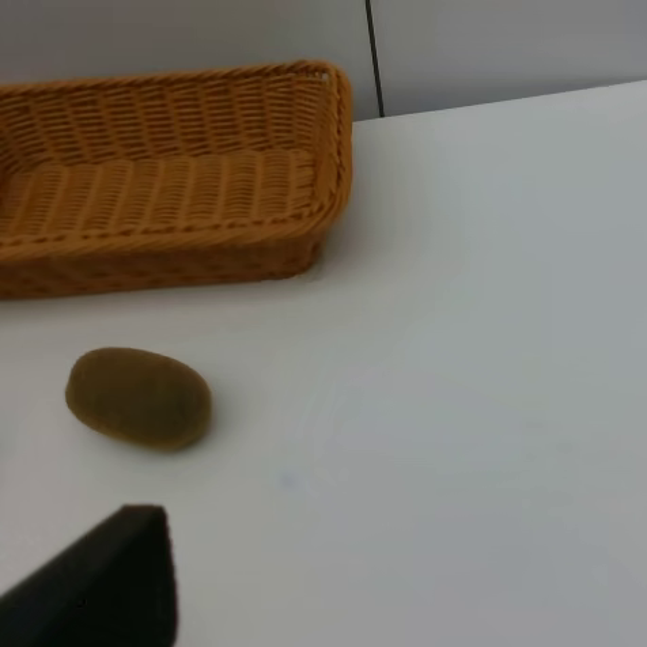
From the image, estimate how long the kiwi at column 137, row 397 really is.
Answer:
7.6 centimetres
Compute the depth of the kiwi at column 137, row 397 in camera coordinates.
Answer:
43.0 centimetres
What would you say the width of the kiwi at column 137, row 397 is?
Answer:
4.9 centimetres
